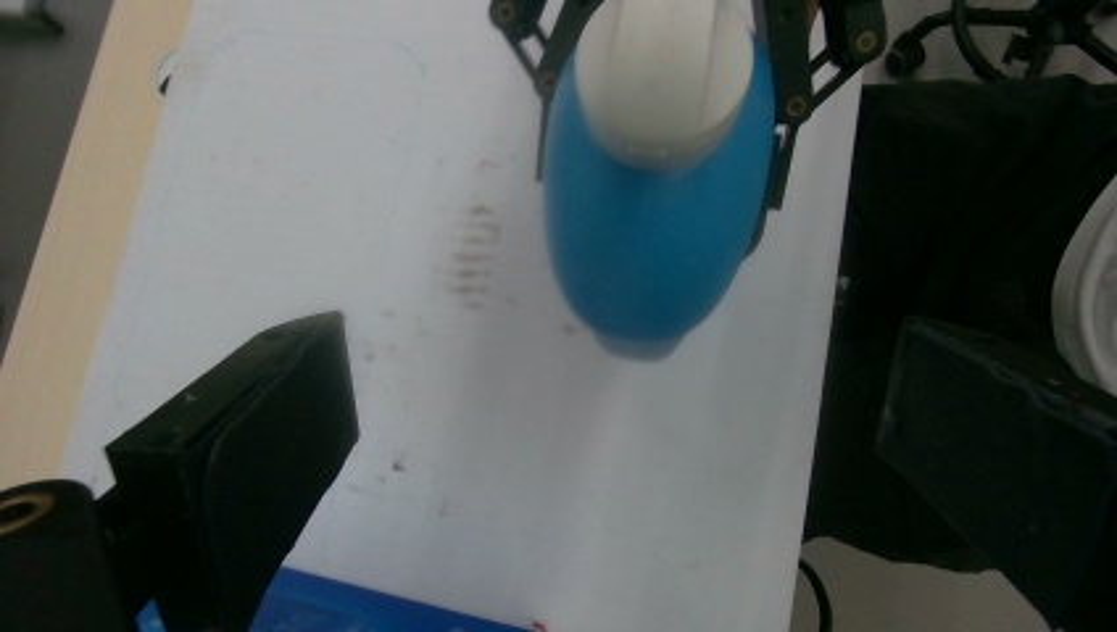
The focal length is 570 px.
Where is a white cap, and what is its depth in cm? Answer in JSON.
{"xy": [665, 48], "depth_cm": 10.4}
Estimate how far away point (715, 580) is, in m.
0.34
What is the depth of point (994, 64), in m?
1.00
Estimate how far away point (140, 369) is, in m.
0.41
